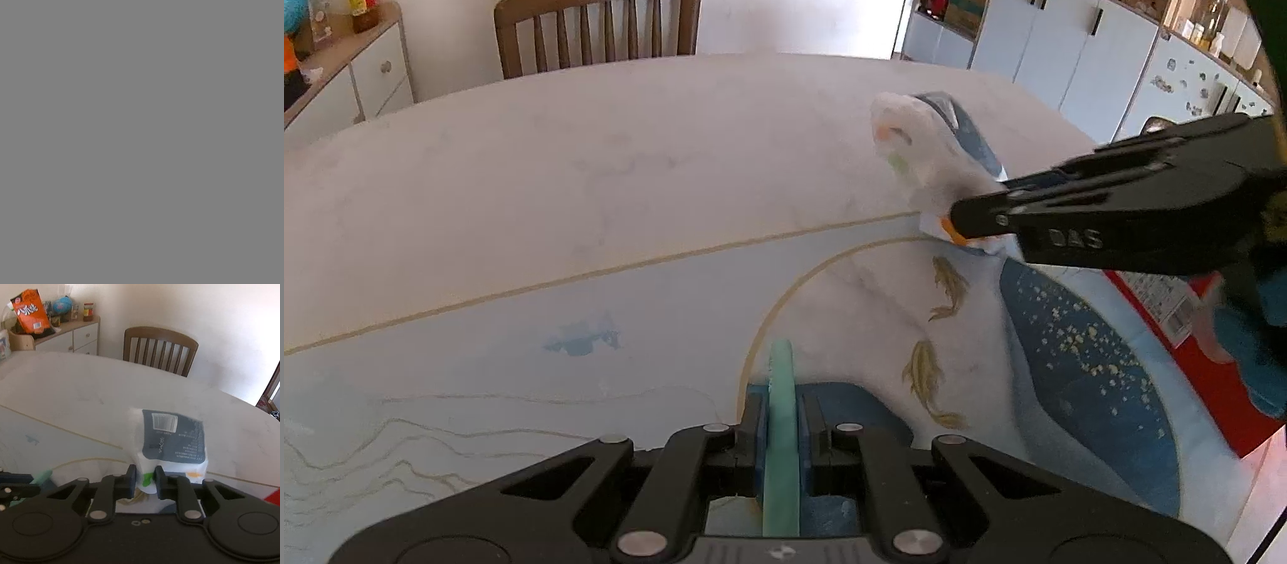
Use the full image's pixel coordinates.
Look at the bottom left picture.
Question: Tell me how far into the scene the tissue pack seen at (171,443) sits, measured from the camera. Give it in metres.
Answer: 0.14 m

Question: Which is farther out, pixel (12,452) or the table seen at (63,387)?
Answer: the table seen at (63,387)

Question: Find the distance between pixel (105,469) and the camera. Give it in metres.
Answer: 0.21 m

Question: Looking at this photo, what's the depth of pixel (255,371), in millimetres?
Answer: 864 mm

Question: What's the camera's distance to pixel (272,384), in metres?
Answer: 2.12 m

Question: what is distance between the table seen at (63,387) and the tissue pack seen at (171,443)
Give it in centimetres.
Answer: 30 cm

